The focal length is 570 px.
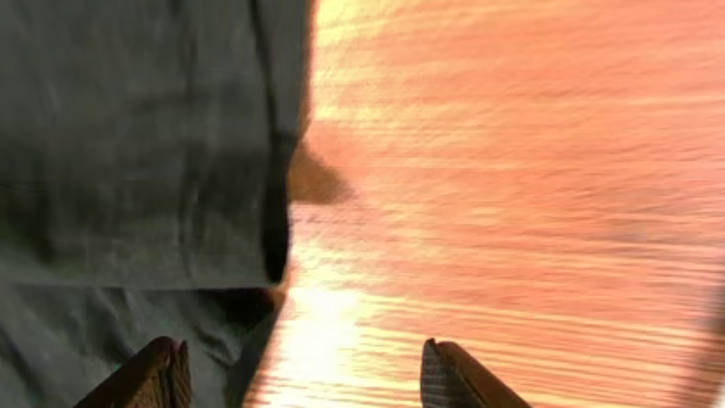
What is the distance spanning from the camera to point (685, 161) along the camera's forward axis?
157mm

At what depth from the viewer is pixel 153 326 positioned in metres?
0.223

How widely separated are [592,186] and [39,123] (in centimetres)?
19.2

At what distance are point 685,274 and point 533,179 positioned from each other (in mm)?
48

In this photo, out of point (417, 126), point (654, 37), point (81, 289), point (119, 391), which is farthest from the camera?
point (81, 289)

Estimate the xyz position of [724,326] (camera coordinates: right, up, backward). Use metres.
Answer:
(0.100, -0.033, -0.170)

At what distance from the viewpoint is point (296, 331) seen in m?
0.207

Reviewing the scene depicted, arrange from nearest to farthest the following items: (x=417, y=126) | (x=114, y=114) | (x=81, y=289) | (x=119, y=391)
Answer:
(x=119, y=391), (x=417, y=126), (x=114, y=114), (x=81, y=289)

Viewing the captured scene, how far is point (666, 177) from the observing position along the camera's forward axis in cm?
15.9

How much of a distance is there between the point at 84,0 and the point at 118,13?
14 millimetres

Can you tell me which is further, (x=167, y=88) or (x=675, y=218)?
(x=167, y=88)

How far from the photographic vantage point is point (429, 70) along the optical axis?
0.163 meters

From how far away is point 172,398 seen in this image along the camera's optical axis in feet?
0.298

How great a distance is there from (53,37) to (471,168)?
151mm

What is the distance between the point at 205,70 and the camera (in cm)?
17.9

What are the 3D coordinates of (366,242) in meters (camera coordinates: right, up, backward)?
(0.001, -0.012, -0.187)

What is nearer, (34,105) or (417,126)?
(417,126)

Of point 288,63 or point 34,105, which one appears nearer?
point 288,63

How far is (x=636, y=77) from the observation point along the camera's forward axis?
0.152 metres

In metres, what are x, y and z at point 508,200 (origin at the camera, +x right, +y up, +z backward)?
(0.042, 0.001, -0.172)

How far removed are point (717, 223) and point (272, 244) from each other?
0.426 feet

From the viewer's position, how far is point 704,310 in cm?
17.0

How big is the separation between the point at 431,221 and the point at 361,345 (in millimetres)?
54
